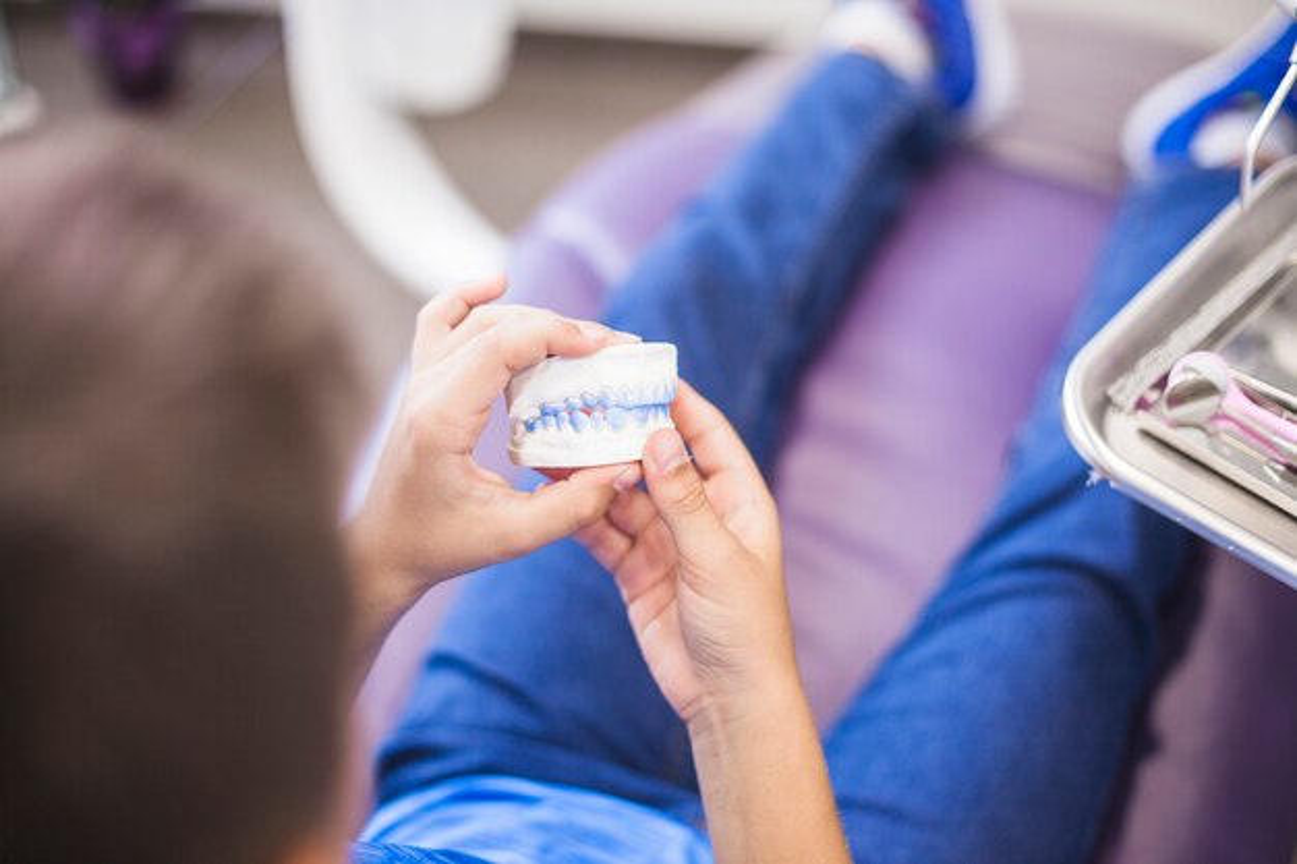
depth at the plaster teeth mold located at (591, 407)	25.0 in
